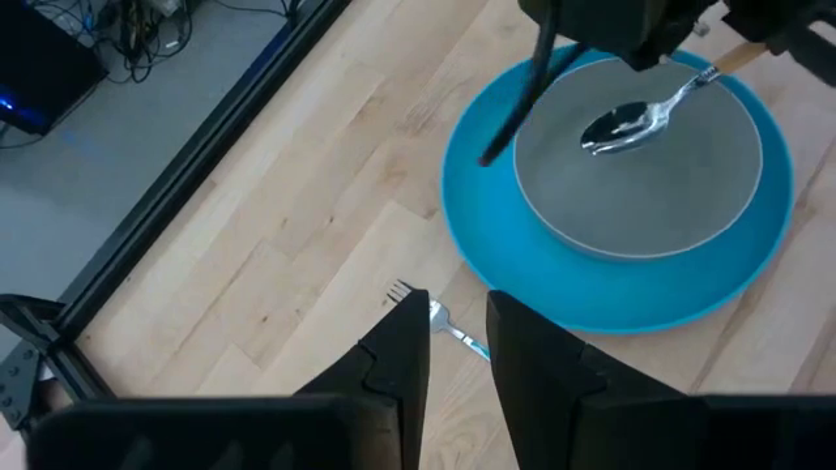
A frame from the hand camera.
The spoon at (x=634, y=123) — how far ahead of the fingertips along the approach axis? Round it. 24 cm.
sideways move needed to align with the spoon at (x=634, y=123)? Round it. Right: 15 cm.
Give me the fingertip distance to the small grey bowl at (x=636, y=204). Round it. 27 cm.
camera image wise should i go up or down to be aiming at the spoon at (x=634, y=123) Up.
